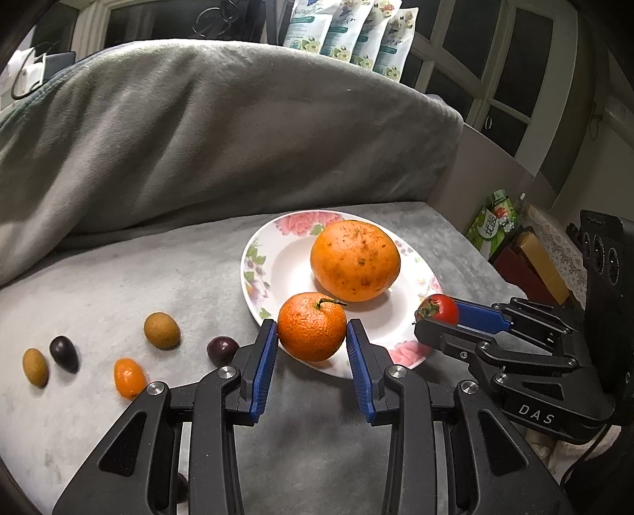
Looking at this photo, is the surface at column 309, row 182 farther from the camera than the surface at column 357, row 239?
Yes
Identify the one closer to the camera: the surface at column 371, row 58 or the surface at column 203, row 118. Answer in a sentence.
The surface at column 203, row 118 is closer.
Compare the depth of the surface at column 216, row 180 and the surface at column 436, row 80; which is closer to the camera? Answer in a sentence.
The nearer one is the surface at column 216, row 180.
